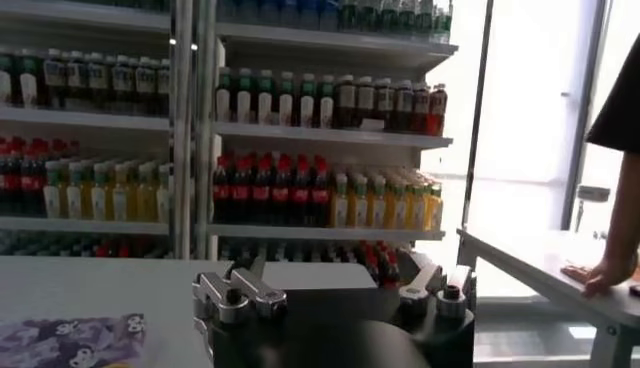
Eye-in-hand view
Query: Any idea how far point (395, 205) is from point (386, 84)? Give it in centimeters. Say it as you would aloud.
Result: Forty-four centimetres
Query: Any idea how far point (372, 179) is from point (20, 80)? Give it in centimeters. Say it as you would aloud.
Result: One hundred twenty-two centimetres
Query: Any idea how far point (127, 342) is from point (482, 201)? Give it in centimeters. Say it as you would aloud.
Result: One hundred eighty-eight centimetres
Query: For this image, determine the depth of point (127, 342). Give it in centimeters. Say it as you would aloud.
Result: Thirty-eight centimetres
Query: What distance separates point (482, 201) from the camera? Give it in centimeters. Say it as you would aloud.
Result: One hundred eighty-seven centimetres
Query: quick q: point (20, 80) under 80 centimetres from the cam? (yes/no)
Result: No
Query: How far back from the lens is point (395, 205)? Give it in centimeters. Say it as you would aloud.
Result: One hundred nineteen centimetres
